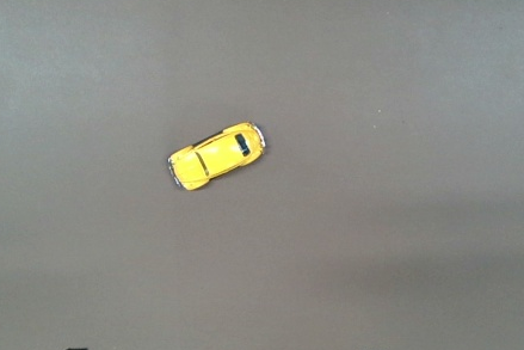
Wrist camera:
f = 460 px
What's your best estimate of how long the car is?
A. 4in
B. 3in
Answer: A. 4in
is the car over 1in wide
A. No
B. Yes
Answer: B. Yes
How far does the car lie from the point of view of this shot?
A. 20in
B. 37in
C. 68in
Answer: A. 20in
